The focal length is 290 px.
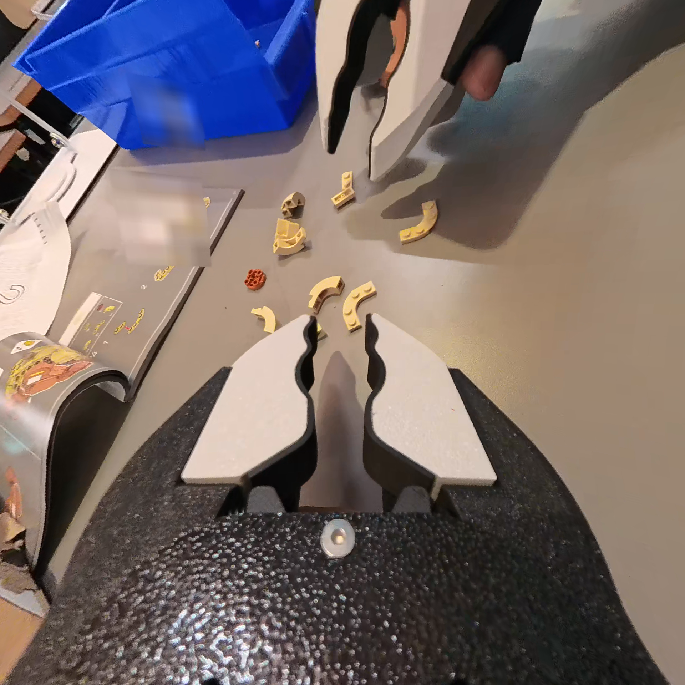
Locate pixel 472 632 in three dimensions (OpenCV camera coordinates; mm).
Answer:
(18, 40, 40)

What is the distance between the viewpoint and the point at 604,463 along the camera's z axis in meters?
0.11

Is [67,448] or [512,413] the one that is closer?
[512,413]

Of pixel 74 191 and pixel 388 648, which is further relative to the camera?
pixel 74 191

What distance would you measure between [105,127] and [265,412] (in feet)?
1.49

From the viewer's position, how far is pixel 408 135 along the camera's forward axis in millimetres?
146

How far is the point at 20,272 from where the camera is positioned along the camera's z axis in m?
0.33

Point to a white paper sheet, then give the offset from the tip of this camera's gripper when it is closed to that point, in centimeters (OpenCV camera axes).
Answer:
(26,267), offset (-36.7, -7.7, 19.1)

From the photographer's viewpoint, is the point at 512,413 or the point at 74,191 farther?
the point at 74,191

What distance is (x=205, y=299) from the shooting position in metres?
0.22

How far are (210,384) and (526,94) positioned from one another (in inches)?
9.98

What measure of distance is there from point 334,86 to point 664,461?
0.22m

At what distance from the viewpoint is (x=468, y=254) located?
0.16 metres

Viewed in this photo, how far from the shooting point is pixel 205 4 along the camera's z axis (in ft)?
0.60

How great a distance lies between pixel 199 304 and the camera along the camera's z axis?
0.22m

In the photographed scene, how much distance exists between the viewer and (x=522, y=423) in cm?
12.5

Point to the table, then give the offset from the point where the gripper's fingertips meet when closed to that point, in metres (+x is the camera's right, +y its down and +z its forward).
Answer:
(519, 370), offset (0.082, 0.024, -0.010)

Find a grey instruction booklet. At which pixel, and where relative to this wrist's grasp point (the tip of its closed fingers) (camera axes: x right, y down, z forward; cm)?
(155, 282), offset (-16.0, -4.1, 10.5)

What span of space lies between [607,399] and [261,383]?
0.14m

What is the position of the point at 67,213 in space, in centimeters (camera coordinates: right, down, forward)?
(-34.2, -16.1, 35.8)
